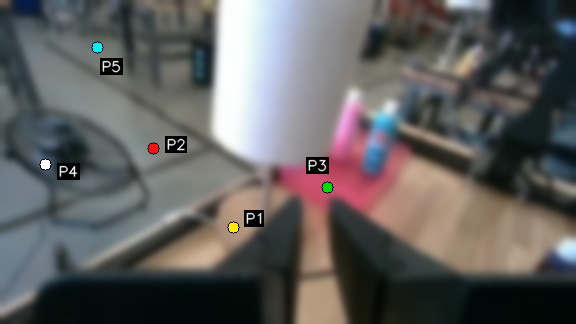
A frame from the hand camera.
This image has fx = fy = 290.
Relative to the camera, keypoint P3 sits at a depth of 51 centimeters.
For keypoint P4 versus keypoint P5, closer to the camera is keypoint P4.
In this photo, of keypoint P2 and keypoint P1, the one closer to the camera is keypoint P1.
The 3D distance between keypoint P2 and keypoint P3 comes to 217 centimeters.
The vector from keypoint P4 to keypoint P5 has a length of 411 centimeters.
